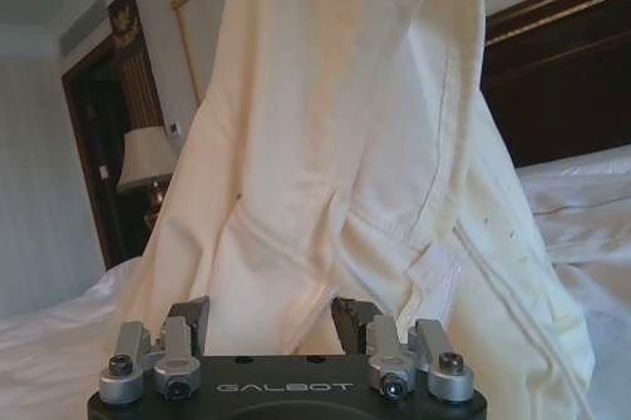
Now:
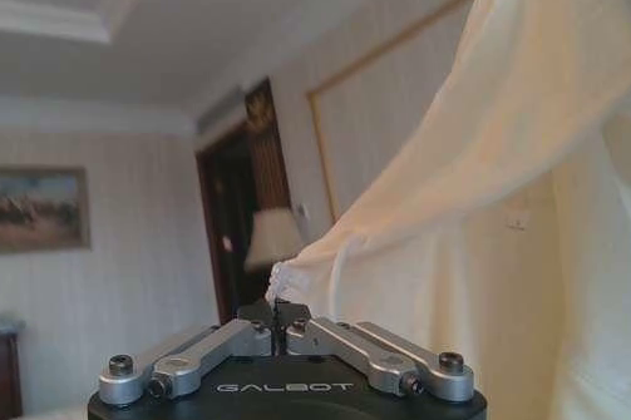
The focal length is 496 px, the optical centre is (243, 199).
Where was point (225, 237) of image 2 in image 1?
[101, 166]
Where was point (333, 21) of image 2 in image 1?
out of view
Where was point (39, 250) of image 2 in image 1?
out of view
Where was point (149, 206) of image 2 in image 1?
[13, 135]
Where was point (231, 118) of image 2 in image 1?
[97, 35]
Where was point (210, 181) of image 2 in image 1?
[79, 106]
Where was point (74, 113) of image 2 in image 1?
out of view
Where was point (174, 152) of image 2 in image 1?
[37, 75]
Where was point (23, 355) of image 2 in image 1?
out of view
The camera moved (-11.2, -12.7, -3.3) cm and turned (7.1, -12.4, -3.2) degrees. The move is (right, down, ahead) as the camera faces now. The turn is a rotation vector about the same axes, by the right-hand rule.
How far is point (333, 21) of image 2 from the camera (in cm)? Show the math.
Match in image 1: out of view, so can't triangulate
Depth by eye: about 279.7 cm
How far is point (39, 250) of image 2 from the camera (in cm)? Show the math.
Match in image 1: out of view, so can't triangulate
Depth by eye: about 346.2 cm
